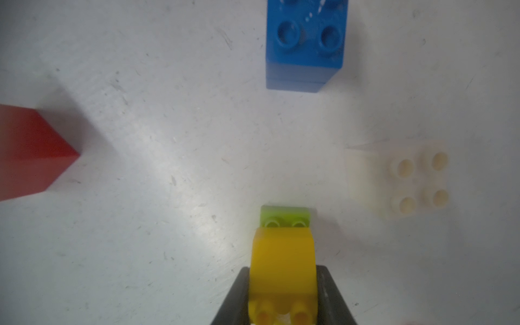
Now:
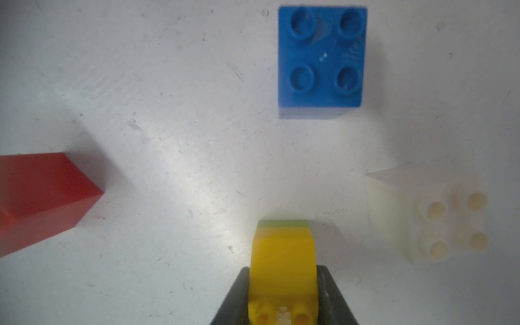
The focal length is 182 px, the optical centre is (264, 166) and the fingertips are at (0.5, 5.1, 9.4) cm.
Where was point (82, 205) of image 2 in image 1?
[56, 166]
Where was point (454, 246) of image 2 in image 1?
[420, 203]
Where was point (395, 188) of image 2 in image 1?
[369, 152]
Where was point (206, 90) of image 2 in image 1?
[194, 54]
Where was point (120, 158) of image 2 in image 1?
[99, 119]
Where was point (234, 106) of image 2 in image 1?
[222, 73]
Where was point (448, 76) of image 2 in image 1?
[421, 60]
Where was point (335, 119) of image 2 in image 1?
[319, 92]
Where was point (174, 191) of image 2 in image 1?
[157, 156]
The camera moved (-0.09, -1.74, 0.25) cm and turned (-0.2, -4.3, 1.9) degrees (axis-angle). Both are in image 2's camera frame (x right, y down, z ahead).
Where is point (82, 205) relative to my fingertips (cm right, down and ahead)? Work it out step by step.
In image 1: (56, 166)
Lens distortion: small
Without the rotation = (56, 166) rotated by (0.2, 4.3, -1.9) degrees = (85, 172)
Parallax in y = 172 − 205 = -33 px
Pixels from centre = 172 − 166 = 6 px
Depth = (focal length × move down − pixels from centre × move ahead) / parallax = (182 × (-1.74) − 6 × 0.25) / (-33) = (-316.68 − 1.5) / (-33) = -318.18 / (-33) = 9.6 cm
Right of the camera ≈ -9.7 cm
Down from the camera ≈ 1.9 cm
From the fingertips = (right, down, depth) − fingertips = (-9.7, 1.9, 9.6) − (0.5, 5.1, 9.4) = (-10.2, -3.2, 0.2) cm
Between the fingers? no
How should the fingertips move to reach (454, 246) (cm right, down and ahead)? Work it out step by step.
In image 1: (420, 203)
Lens distortion: small
Without the rotation = (420, 203) rotated by (0.2, 4.3, -1.9) degrees = (447, 199)
Parallax in y = 199 − 246 = -47 px
Pixels from centre = 199 − 166 = 33 px
Depth = (focal length × move down − pixels from centre × move ahead) / parallax = (182 × (-1.74) − 33 × 0.25) / (-47) = (-316.68 − 8.25) / (-47) = -324.93 / (-47) = 6.9 cm
Right of the camera ≈ 7.2 cm
Down from the camera ≈ 2.8 cm
From the fingertips = (right, down, depth) − fingertips = (7.2, 2.8, 6.9) − (0.5, 5.1, 9.4) = (6.7, -2.3, -2.5) cm
Between the fingers? no
